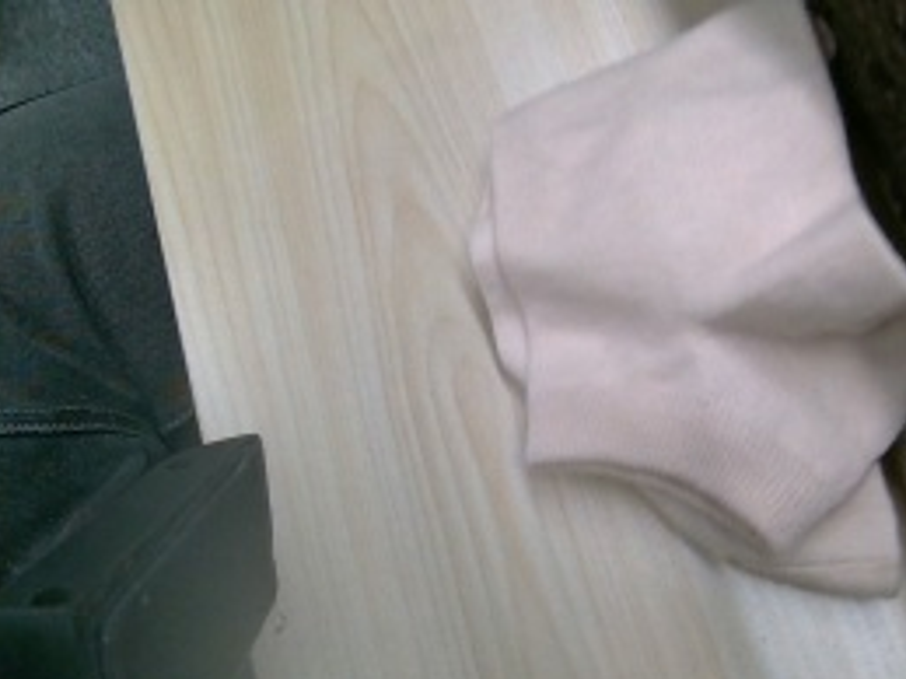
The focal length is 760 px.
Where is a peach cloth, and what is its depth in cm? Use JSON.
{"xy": [718, 320], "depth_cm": 16.1}
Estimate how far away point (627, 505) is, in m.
0.184
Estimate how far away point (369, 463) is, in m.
0.195
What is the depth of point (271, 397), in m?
0.203
